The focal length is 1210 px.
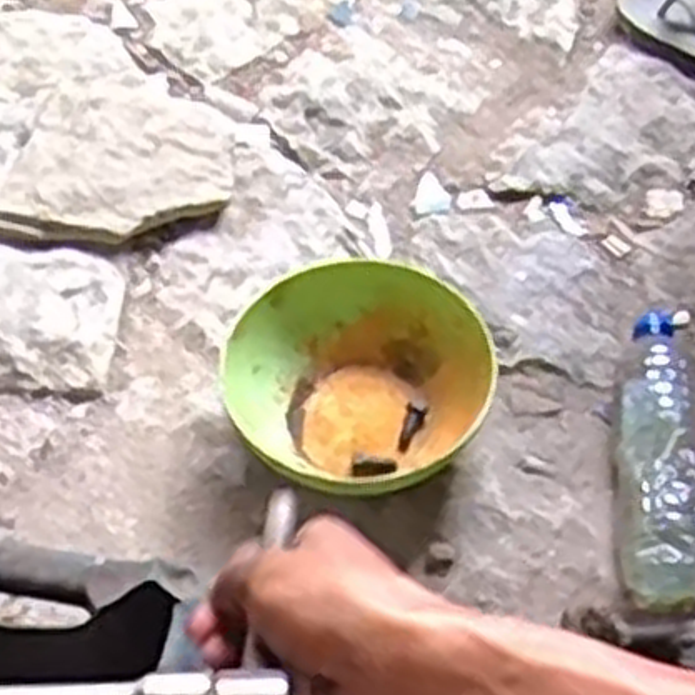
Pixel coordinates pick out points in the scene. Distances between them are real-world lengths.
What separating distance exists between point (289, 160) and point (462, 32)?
23.9 centimetres

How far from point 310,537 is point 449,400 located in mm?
427

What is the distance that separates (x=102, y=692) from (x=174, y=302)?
1.866ft

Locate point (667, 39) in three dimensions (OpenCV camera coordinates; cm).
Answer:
(30.3, -29.2, 113.6)

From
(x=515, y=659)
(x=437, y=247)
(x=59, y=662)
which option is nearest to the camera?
(x=515, y=659)

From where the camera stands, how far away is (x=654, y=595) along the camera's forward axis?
82.3cm

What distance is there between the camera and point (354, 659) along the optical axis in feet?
1.392

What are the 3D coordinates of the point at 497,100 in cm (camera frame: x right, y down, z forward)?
(14.0, -22.9, 112.2)

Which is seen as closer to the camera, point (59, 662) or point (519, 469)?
point (59, 662)

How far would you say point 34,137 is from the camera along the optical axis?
103.1cm

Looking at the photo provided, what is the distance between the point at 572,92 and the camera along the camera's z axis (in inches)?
44.27

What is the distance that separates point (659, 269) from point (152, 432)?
1.437ft

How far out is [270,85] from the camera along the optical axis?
3.713ft

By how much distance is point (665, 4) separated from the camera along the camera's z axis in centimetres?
114.6

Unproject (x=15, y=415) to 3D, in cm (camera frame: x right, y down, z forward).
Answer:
(-24.5, 5.1, 90.8)

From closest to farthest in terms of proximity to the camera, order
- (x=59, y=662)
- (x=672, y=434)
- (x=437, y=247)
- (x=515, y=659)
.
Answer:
(x=515, y=659) < (x=59, y=662) < (x=672, y=434) < (x=437, y=247)

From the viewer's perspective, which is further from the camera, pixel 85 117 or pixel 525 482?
pixel 85 117

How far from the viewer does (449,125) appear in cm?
110.2

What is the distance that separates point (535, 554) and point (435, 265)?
0.902ft

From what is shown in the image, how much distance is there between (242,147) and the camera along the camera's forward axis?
3.524 feet

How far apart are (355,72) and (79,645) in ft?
2.004

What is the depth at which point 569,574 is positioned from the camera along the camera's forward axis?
32.84 inches

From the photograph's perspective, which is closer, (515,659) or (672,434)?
(515,659)
